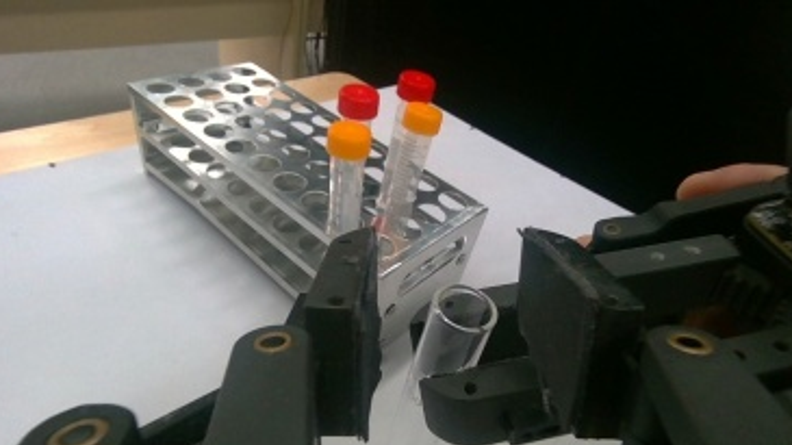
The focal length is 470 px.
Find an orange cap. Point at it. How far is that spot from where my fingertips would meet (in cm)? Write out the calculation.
Where the fingertips would meet: pixel (443, 268), depth ≈ 11.2 cm
Orange cap: pixel (348, 133), depth ≈ 21.5 cm
Forward = object depth - fingertip depth = 21.5 - 11.2 = 10.3 cm
Right of the fingertips ≈ -3.4 cm
Down from the fingertips ≈ -6.0 cm
Total distance = √(forward² + right² + down²) = √(10.3² + (-3.4)² + (-6.0)²) = 12.4 cm
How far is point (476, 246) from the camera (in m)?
0.38
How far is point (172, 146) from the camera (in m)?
0.33
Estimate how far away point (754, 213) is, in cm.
12.5
